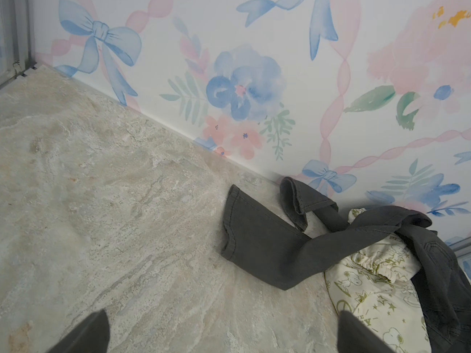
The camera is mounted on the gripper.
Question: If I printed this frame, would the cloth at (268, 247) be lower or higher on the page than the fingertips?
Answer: higher

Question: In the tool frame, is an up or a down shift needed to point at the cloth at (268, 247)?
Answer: down

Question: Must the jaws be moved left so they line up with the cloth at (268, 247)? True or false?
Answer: false

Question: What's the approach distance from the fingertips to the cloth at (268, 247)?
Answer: about 30.1 cm

